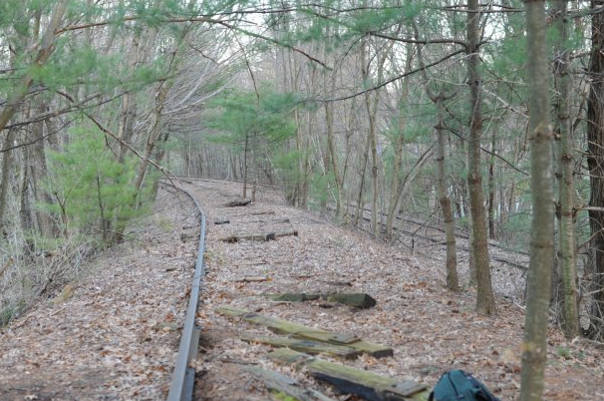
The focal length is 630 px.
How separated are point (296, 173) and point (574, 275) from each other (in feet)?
66.0

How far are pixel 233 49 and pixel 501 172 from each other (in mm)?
9593

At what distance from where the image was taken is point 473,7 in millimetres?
8202

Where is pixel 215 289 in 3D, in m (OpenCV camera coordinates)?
(-1.27, 1.31, 9.24)

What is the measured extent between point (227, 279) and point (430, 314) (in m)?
3.35

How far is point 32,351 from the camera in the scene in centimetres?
659

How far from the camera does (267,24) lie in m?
7.84

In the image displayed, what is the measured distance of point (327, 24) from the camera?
25.1ft

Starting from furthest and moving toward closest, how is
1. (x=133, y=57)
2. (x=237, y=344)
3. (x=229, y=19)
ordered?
1. (x=133, y=57)
2. (x=229, y=19)
3. (x=237, y=344)

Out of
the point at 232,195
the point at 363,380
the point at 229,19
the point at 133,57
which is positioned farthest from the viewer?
the point at 232,195

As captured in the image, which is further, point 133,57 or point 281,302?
point 133,57

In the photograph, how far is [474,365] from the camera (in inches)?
236

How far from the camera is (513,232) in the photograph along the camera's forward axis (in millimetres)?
16213

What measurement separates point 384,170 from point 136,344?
21.8m

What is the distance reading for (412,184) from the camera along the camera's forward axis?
26.6 meters

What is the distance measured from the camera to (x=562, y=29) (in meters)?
7.10

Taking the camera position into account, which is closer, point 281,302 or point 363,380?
point 363,380

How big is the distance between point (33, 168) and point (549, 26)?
14.9 m

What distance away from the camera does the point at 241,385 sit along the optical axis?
5159 mm

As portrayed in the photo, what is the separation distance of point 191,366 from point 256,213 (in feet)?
50.5

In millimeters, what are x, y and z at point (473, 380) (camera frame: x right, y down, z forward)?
(1165, 1219, 4255)

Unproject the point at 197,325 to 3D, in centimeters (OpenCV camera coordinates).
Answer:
(-117, 141, 710)

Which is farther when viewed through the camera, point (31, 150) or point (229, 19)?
point (31, 150)
